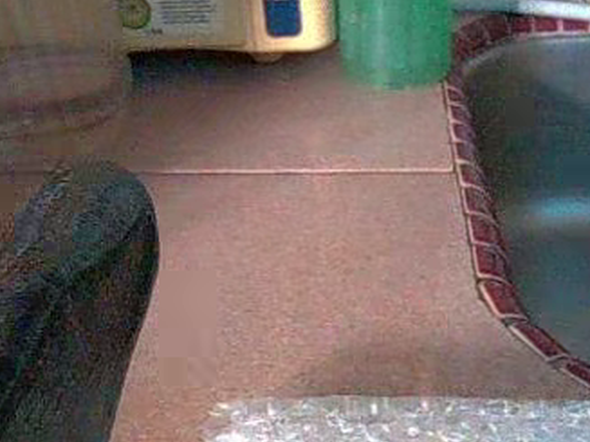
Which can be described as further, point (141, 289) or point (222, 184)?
point (222, 184)

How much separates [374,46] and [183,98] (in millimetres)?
102

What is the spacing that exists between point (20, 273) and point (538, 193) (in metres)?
0.46

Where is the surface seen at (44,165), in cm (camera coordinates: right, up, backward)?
(-11.2, 2.5, -33.3)

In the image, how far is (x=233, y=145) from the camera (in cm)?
33.5

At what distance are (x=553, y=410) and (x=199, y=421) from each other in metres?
0.10

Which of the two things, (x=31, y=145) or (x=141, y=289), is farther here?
(x=31, y=145)

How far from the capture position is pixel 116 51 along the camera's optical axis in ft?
1.20

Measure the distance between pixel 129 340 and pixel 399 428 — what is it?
11.0cm

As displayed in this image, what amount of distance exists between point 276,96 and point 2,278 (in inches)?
12.11

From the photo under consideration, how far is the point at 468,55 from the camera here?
1.406ft

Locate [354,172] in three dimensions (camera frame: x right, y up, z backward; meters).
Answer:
(0.026, 0.021, -0.311)

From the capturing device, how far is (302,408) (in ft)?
0.63

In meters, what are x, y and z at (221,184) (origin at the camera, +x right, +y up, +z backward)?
(-0.031, 0.015, -0.308)

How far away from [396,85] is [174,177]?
0.428 ft

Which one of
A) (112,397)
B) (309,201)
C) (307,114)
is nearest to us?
(112,397)

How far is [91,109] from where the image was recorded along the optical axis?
0.35 m

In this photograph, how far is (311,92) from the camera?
0.37m

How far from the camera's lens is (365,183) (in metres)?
0.30

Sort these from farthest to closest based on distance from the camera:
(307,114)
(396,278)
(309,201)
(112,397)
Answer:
1. (307,114)
2. (309,201)
3. (396,278)
4. (112,397)

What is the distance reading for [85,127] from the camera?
13.45 inches

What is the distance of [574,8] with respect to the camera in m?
0.45

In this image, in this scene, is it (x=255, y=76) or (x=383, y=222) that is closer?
(x=383, y=222)
